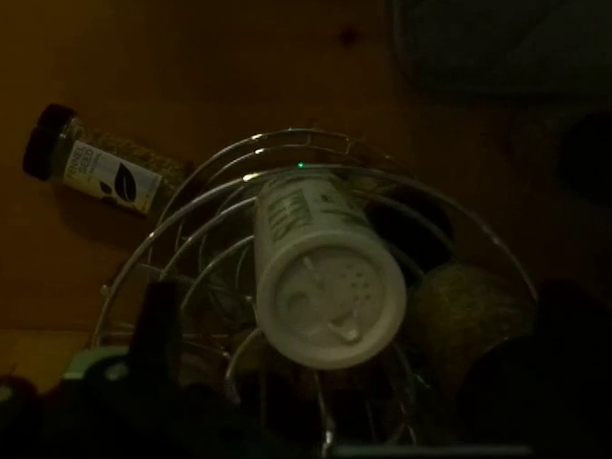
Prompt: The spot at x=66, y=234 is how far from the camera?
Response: 41.3 centimetres.

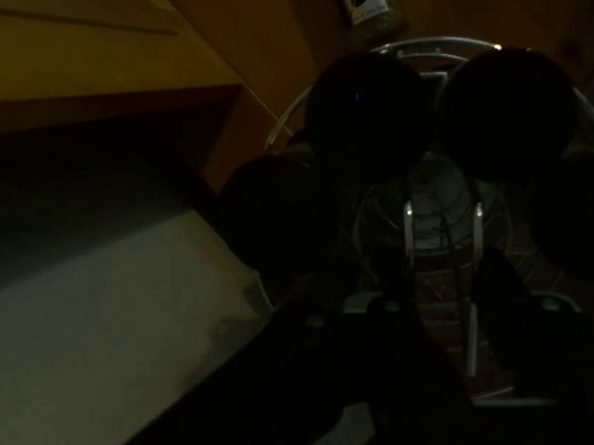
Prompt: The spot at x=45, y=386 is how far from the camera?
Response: 26.3 centimetres.

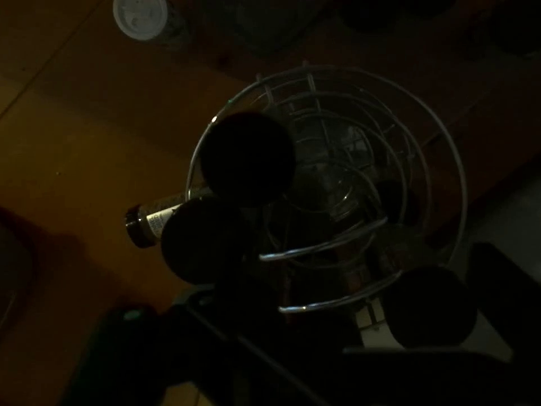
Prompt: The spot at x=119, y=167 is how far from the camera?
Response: 44.1 centimetres.

